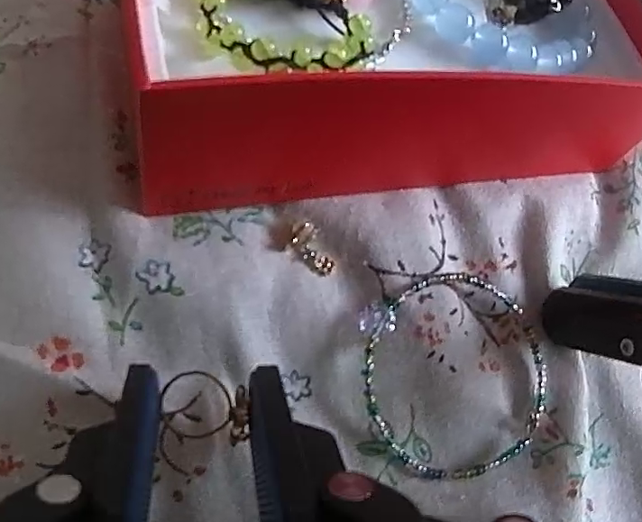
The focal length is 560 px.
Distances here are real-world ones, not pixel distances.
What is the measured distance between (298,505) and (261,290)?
77mm

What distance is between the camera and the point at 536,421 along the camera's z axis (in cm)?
15.8

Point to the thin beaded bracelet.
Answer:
[452,377]

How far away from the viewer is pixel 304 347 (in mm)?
150

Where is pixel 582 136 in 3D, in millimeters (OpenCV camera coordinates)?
(89, -39, 167)

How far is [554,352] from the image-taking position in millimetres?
168

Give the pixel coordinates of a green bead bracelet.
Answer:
(276, 31)

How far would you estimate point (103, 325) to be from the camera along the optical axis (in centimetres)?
13.2

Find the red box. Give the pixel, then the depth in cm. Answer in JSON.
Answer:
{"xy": [403, 148], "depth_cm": 14.6}

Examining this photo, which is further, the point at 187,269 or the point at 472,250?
the point at 472,250

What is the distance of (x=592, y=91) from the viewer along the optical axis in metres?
0.14

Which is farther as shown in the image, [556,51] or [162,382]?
[556,51]

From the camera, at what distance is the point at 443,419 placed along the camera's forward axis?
15.4 cm

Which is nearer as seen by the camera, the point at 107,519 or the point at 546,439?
the point at 107,519

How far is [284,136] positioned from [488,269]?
8.3 centimetres

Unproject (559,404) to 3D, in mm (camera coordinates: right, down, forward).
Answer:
(78, 45, 162)

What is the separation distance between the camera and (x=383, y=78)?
11.4 cm

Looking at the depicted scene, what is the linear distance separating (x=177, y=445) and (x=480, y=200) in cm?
12.0

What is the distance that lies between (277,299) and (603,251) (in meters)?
0.12

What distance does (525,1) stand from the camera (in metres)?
0.17

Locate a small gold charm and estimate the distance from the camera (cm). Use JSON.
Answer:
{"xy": [307, 248], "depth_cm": 15.8}
